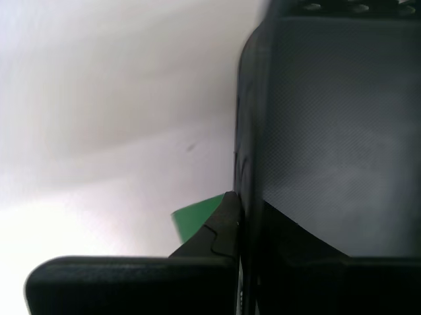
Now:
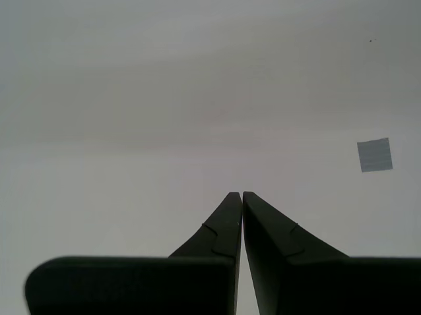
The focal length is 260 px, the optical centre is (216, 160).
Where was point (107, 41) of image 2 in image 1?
out of view
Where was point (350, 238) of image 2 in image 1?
out of view
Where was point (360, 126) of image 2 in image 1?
out of view
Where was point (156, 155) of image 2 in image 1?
out of view
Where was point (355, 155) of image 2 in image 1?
out of view
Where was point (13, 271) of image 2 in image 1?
out of view
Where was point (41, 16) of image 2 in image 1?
out of view
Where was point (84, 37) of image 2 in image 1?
out of view
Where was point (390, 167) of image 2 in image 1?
out of view
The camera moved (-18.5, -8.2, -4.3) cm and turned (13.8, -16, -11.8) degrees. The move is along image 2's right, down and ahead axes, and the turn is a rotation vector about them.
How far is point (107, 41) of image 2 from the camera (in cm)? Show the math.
In image 1: out of view, so can't triangulate
Depth ≈ 21.4 cm
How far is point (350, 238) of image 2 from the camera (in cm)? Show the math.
In image 1: out of view, so can't triangulate
Depth ≈ 19.1 cm
